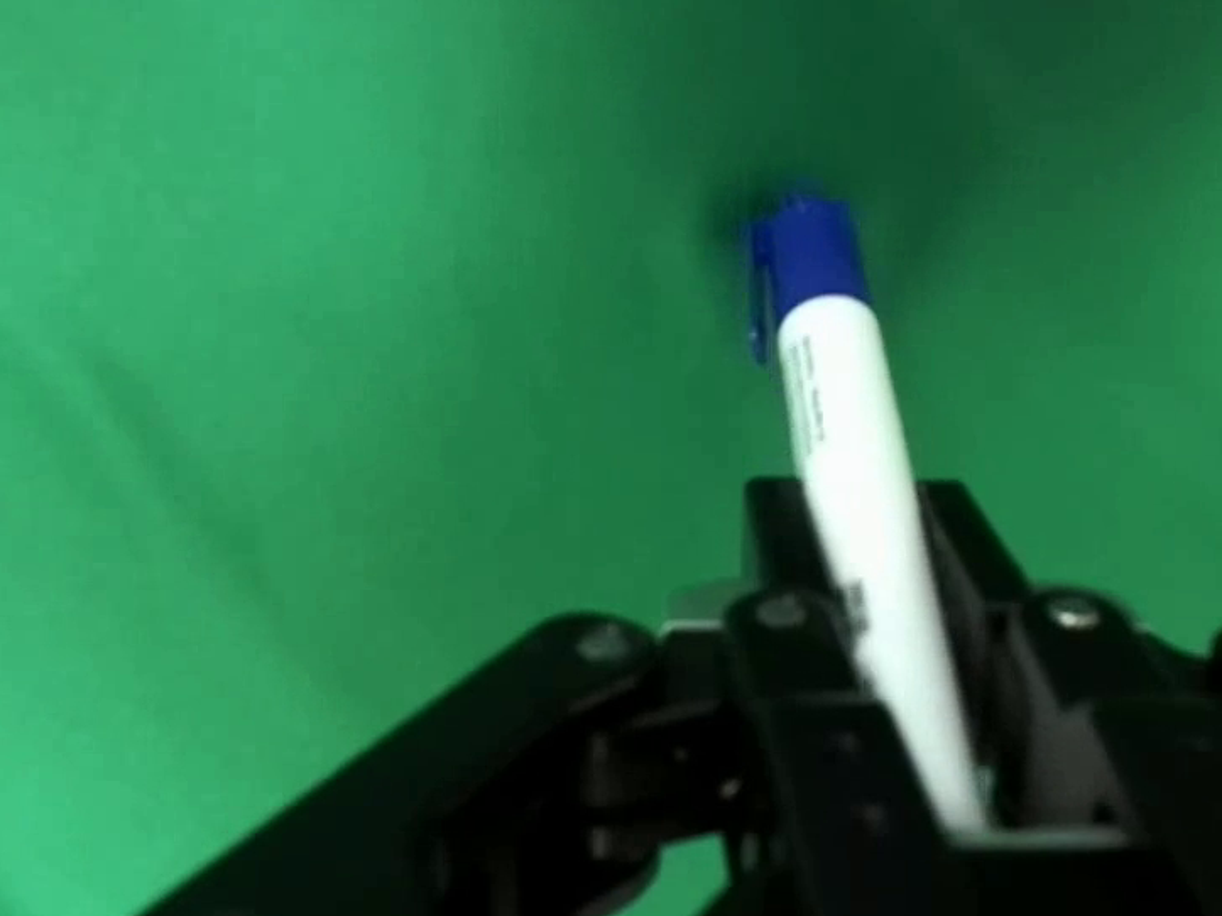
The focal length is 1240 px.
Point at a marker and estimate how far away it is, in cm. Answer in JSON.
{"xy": [810, 281], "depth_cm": 18.6}
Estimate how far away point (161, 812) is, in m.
0.247
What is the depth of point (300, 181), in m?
0.208
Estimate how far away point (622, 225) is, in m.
0.217
